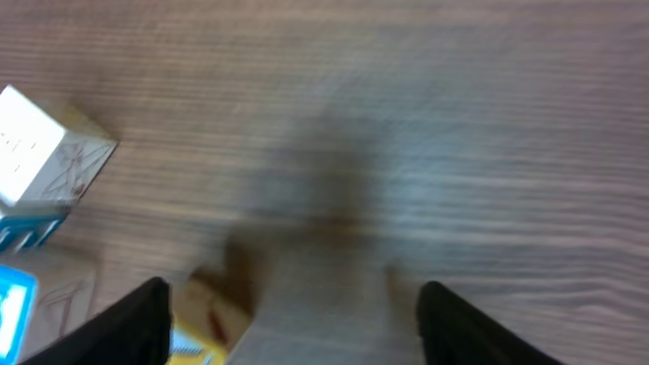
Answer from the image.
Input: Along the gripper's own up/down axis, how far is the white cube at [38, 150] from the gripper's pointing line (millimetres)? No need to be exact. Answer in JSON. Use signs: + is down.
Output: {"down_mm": -28}
